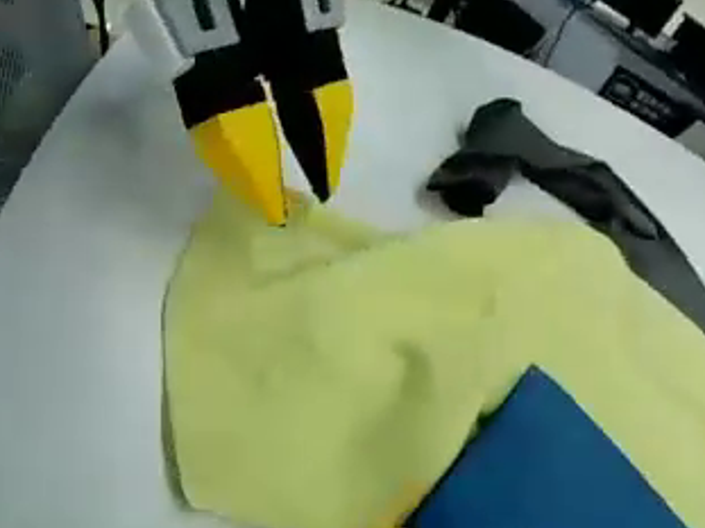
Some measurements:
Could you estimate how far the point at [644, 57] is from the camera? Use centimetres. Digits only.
176.3
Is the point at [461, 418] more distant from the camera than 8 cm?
Yes.
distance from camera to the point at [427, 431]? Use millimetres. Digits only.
140
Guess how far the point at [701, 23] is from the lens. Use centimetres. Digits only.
262.3
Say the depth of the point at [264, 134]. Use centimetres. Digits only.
16.2
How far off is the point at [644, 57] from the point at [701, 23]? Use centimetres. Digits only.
179.7
